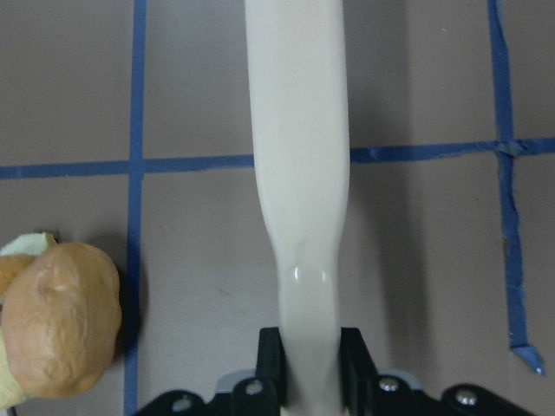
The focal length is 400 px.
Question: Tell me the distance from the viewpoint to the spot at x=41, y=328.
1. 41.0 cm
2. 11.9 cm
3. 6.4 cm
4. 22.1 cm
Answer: 4

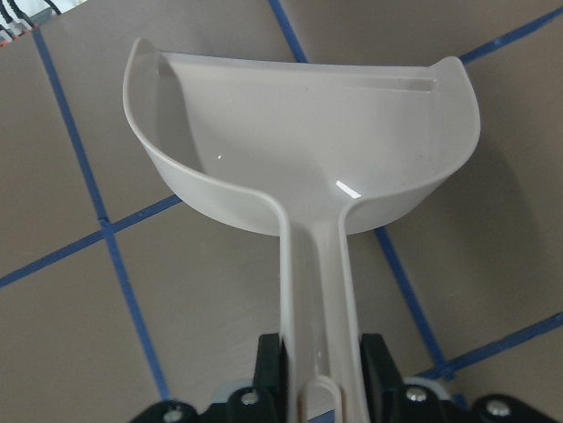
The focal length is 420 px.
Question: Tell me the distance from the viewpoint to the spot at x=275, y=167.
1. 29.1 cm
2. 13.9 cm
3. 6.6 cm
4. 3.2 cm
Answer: 1

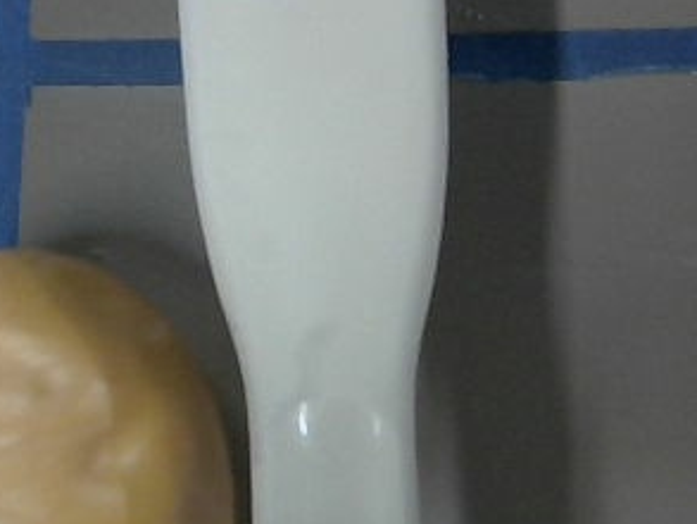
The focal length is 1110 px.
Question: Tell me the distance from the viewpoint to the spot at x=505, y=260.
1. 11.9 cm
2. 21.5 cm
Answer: 2

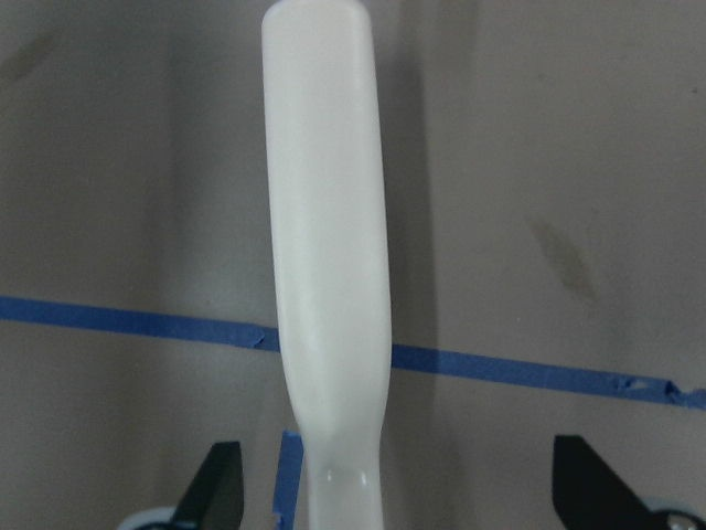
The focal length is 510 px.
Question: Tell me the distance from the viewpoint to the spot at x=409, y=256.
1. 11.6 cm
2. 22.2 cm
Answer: 2

